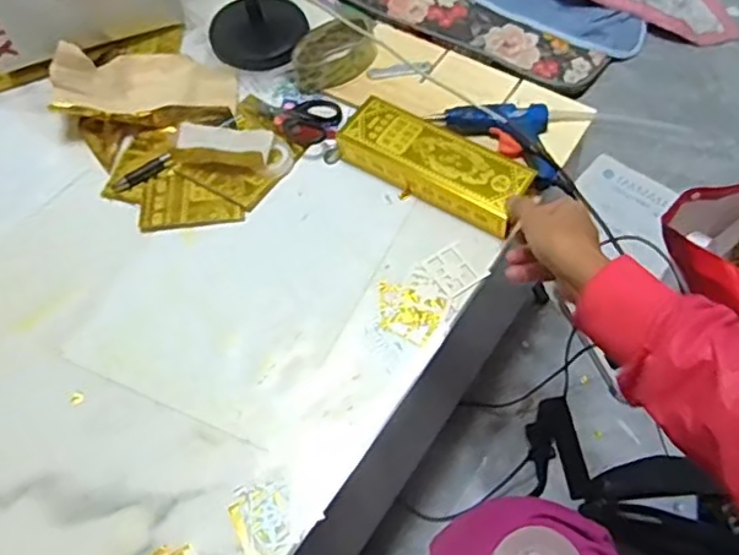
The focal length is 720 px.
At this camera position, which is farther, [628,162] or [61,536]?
[628,162]

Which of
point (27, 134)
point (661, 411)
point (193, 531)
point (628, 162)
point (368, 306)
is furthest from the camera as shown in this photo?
point (628, 162)

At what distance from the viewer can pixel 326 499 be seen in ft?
1.92

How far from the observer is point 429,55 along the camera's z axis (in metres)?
0.81

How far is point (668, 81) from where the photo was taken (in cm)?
121.5

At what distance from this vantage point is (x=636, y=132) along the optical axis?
45.54 inches

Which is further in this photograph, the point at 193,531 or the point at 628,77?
the point at 628,77

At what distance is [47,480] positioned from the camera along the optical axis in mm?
621

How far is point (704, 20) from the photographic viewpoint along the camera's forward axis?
1.24 m

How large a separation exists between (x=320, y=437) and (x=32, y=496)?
0.23m

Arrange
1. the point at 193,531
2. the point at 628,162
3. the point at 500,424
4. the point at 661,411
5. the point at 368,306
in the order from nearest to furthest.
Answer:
the point at 661,411 < the point at 193,531 < the point at 368,306 < the point at 500,424 < the point at 628,162

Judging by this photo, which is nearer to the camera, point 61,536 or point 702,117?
point 61,536

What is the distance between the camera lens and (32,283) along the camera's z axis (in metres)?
0.72

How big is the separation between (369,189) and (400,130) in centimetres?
6.6

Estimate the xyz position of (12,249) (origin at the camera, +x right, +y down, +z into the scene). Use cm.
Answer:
(-32.7, -2.7, 73.7)

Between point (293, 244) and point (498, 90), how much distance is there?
28.2 cm

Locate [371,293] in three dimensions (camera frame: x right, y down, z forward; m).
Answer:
(0.006, 0.014, 0.666)

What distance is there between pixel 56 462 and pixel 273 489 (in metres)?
0.18

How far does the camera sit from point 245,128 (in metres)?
0.78

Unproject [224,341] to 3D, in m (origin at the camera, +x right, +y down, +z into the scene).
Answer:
(-0.121, 0.055, 0.659)

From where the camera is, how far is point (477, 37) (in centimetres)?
125.9

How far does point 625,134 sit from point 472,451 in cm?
59.0

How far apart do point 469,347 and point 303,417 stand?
1.089 feet
